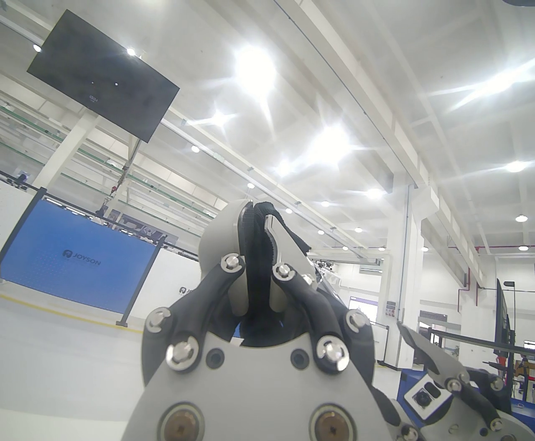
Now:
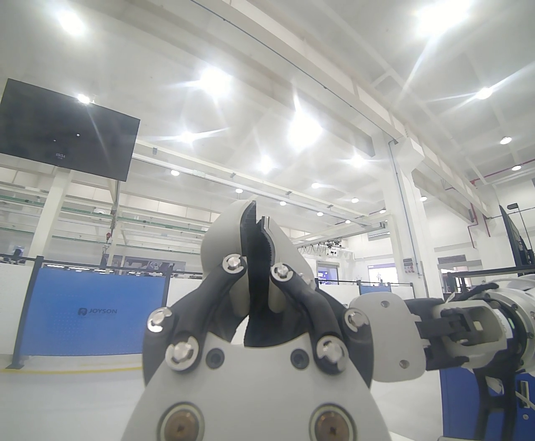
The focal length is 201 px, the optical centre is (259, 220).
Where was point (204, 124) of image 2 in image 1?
[238, 111]
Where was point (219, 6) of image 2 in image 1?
[289, 3]
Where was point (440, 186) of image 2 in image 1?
[444, 242]
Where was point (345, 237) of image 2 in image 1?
[337, 262]
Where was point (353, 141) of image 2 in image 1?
[375, 173]
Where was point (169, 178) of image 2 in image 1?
[188, 153]
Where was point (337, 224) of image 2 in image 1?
[334, 247]
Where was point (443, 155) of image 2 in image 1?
[457, 214]
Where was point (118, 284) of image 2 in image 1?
[108, 238]
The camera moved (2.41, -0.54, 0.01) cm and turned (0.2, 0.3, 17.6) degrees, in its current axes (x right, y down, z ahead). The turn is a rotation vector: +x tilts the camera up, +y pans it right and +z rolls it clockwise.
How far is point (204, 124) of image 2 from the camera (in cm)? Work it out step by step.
In image 1: (238, 111)
Lens distortion: small
Corrected for the turn = (238, 111) rotated by (-0.2, -0.3, -17.6) degrees = (205, 123)
Parallax in x = 205 − 204 = 1 px, too small to triangulate
Estimated depth ≈ 484.1 cm
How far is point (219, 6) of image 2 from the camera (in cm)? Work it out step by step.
In image 1: (289, 3)
Lens distortion: too large to triangulate
Estimated depth ≈ 272.7 cm
